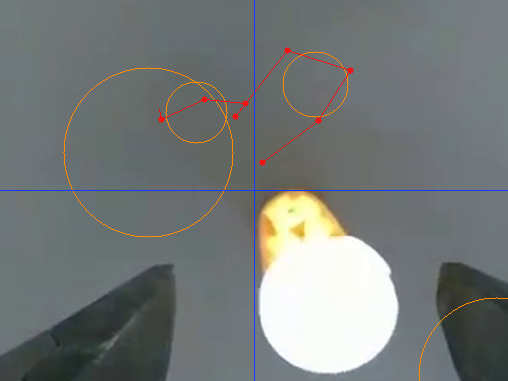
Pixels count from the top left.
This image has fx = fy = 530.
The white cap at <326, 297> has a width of 3 cm.
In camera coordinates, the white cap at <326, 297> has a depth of 10 cm.
